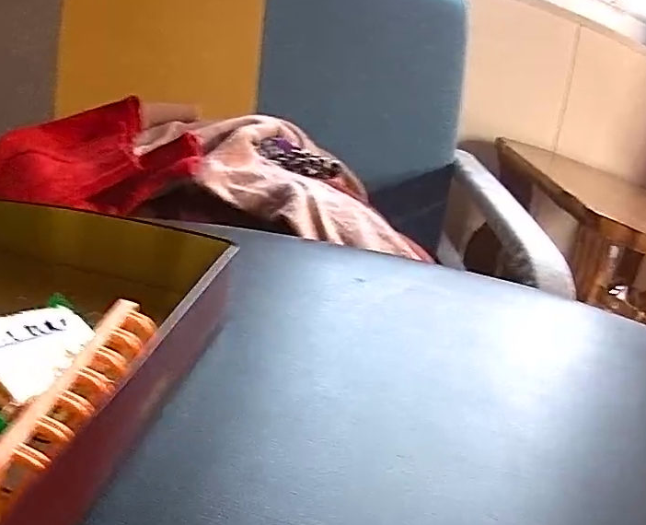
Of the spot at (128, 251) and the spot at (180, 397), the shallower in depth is the spot at (180, 397).
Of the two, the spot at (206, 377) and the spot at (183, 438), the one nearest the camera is the spot at (183, 438).
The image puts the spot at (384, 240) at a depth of 66.9cm.
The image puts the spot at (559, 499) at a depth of 29.8cm.
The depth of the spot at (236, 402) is 31.7cm.
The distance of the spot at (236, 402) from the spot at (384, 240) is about 38.8cm.
